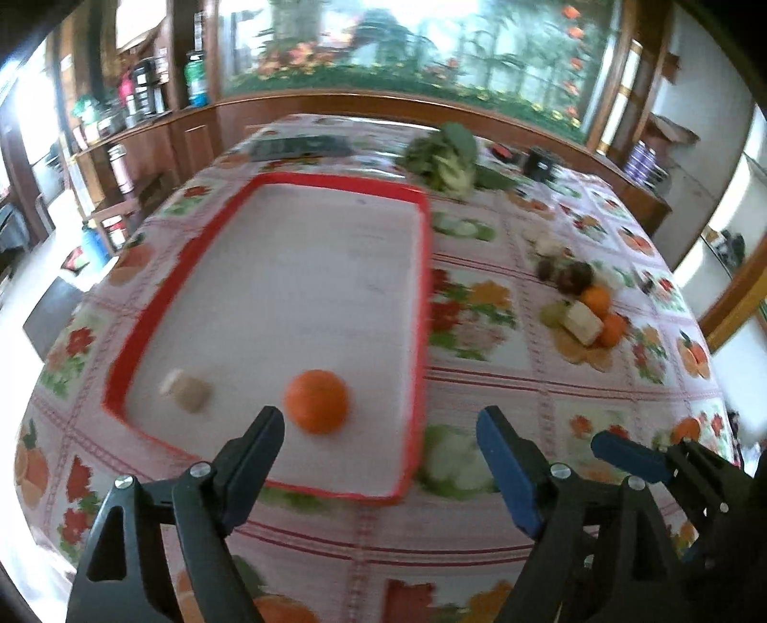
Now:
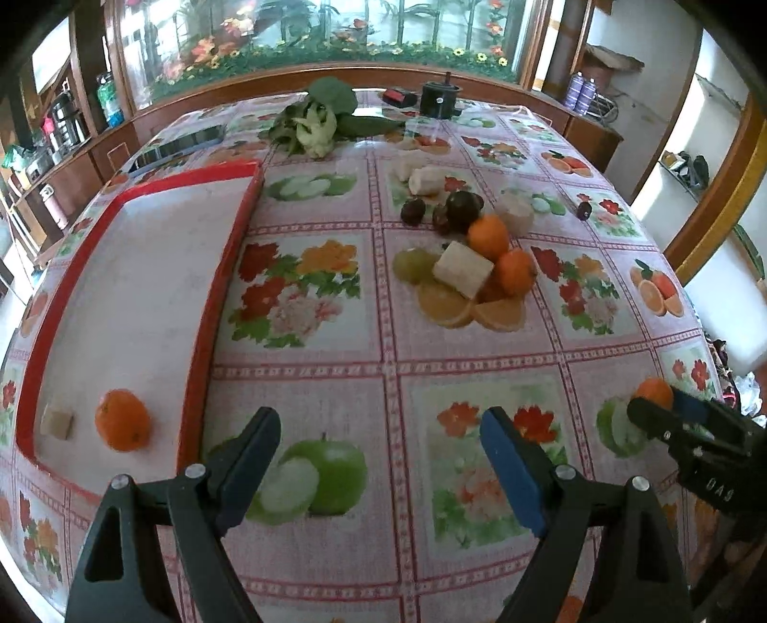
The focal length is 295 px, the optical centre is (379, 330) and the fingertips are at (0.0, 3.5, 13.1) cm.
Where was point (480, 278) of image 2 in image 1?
[593, 331]
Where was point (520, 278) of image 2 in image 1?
[613, 335]
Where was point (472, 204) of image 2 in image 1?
[592, 276]
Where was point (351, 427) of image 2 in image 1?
[521, 424]
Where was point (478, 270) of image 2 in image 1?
[593, 325]
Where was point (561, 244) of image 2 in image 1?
[632, 312]
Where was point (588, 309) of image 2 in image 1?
[648, 364]
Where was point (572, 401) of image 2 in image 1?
[638, 426]
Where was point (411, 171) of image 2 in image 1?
[538, 235]
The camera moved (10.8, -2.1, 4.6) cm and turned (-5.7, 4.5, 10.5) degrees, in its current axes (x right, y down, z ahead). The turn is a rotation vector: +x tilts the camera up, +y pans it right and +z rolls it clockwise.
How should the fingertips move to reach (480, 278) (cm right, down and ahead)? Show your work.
In image 1: (593, 331)
Lens distortion: too large to triangulate
Depth by eye ≈ 17.9 cm
Right of the camera ≈ 6.5 cm
Down from the camera ≈ -3.3 cm
Offset = (right, down, depth) − fingertips = (6.5, -3.3, 17.9) − (0.0, 3.5, 13.1) = (6.5, -6.8, 4.8) cm
Between the fingers? no
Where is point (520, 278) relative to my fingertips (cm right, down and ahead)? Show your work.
In image 1: (613, 335)
Lens distortion: too large to triangulate
Depth by eye ≈ 18.1 cm
Right of the camera ≈ 9.5 cm
Down from the camera ≈ -3.5 cm
Offset = (right, down, depth) − fingertips = (9.5, -3.5, 18.1) − (0.0, 3.5, 13.1) = (9.5, -7.0, 5.0) cm
Between the fingers? no
